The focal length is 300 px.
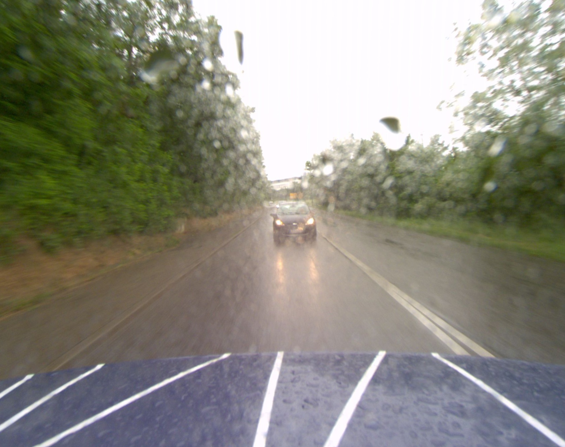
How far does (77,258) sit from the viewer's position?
23.5 feet

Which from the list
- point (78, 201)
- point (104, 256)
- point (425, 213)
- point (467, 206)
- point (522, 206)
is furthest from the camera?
point (425, 213)

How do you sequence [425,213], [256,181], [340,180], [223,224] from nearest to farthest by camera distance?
[425,213] → [223,224] → [340,180] → [256,181]

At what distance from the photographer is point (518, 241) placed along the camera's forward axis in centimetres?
972

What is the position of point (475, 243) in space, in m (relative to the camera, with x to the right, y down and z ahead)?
(6.13, 0.62, 9.63)

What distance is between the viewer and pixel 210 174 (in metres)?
22.8

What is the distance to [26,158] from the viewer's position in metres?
6.20

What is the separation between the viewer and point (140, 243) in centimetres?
1037

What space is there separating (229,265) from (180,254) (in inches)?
104

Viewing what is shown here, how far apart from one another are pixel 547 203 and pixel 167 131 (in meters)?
18.3

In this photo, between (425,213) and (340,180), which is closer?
(425,213)

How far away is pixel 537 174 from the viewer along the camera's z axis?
10634 millimetres

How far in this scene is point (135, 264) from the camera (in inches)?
346

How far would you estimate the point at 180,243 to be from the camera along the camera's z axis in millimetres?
12781

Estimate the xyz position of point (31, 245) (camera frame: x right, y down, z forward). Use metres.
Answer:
(-5.10, 0.42, 6.15)

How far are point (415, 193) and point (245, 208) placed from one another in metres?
21.9

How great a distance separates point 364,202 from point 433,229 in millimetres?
13723

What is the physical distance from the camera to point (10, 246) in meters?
5.45

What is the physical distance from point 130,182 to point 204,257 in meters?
3.37

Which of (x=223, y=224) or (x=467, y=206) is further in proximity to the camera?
(x=223, y=224)

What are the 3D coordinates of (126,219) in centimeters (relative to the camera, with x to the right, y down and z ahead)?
(-468, -15, 902)

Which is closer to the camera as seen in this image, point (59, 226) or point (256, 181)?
point (59, 226)

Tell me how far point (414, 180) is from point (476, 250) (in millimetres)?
9672
